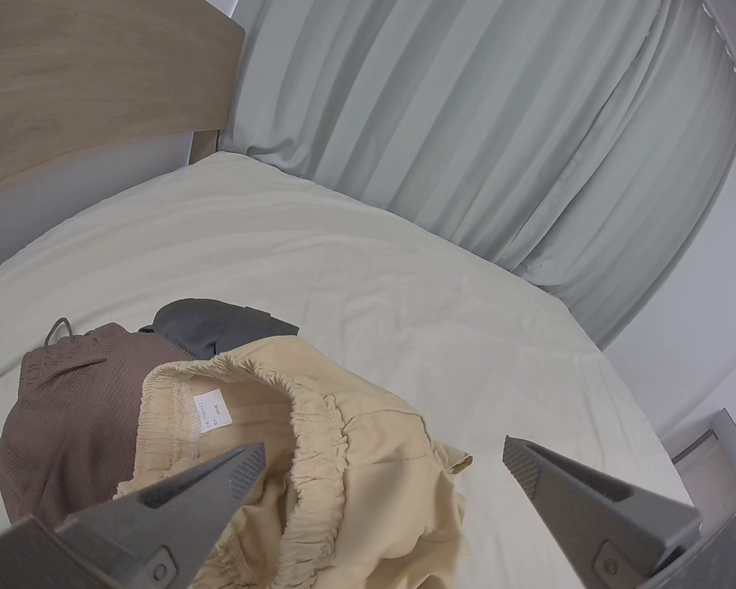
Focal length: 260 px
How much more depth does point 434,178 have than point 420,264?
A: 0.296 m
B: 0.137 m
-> A
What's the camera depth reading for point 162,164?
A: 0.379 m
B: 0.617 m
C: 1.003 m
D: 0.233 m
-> B
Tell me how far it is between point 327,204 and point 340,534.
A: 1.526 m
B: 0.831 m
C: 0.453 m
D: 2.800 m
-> B
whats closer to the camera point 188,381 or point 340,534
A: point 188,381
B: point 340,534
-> B
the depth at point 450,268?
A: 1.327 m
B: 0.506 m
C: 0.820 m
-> C
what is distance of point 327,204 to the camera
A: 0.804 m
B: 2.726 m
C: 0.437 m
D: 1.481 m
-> A
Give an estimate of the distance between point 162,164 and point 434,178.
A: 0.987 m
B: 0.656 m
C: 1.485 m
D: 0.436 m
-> A
